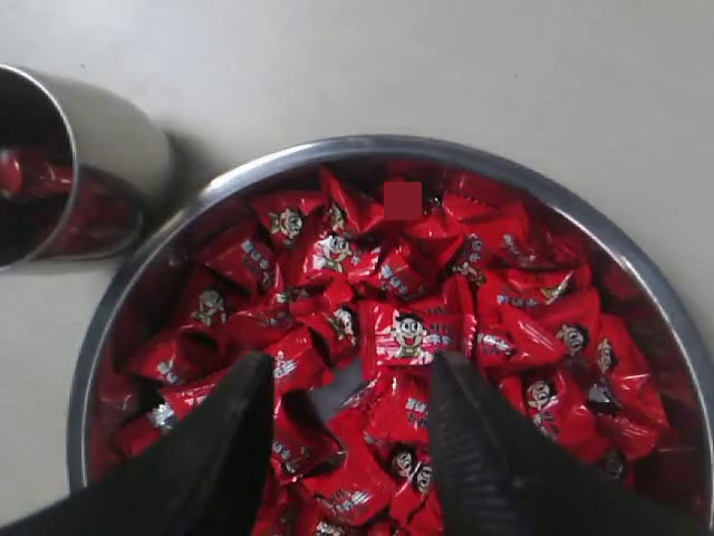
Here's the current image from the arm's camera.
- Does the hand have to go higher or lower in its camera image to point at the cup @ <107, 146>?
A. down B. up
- B.
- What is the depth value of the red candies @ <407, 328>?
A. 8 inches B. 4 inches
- A.
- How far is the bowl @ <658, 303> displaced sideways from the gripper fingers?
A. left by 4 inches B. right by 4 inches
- B.
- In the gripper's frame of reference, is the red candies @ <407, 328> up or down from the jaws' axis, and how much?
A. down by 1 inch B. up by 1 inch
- A.
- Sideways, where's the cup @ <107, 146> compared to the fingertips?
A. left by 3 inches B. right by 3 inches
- A.
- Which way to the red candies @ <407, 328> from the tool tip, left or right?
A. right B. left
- A.
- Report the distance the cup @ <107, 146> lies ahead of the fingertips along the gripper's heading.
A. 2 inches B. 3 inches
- B.
